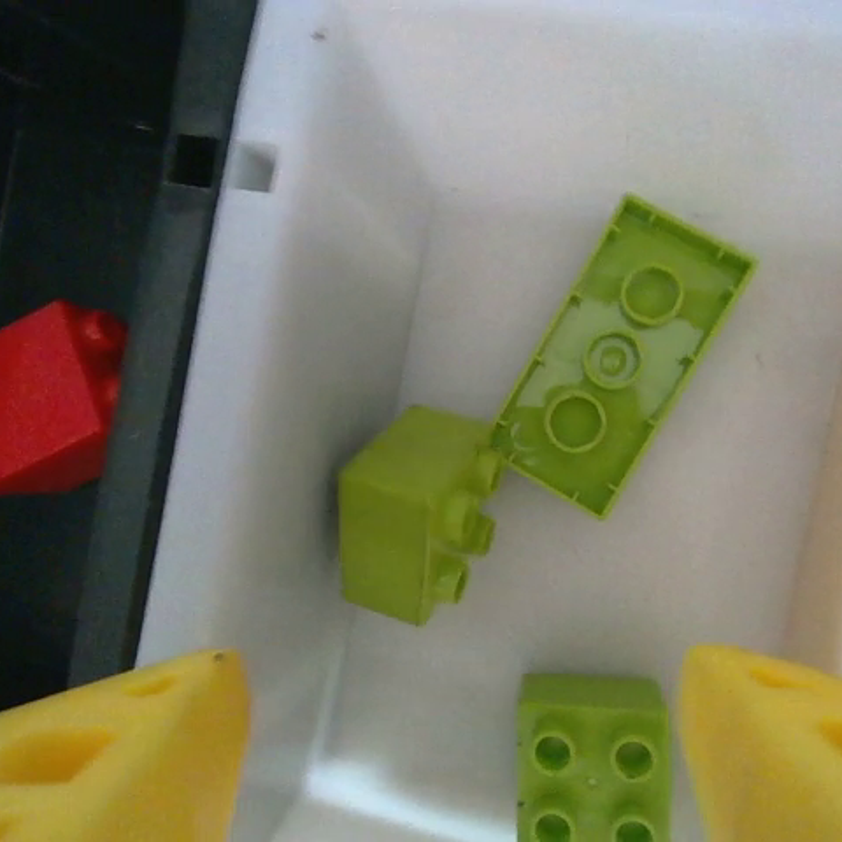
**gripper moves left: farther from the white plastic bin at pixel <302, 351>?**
No

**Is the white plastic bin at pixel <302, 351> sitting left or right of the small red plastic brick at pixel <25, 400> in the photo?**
Right

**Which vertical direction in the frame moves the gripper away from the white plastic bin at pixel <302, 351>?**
Down

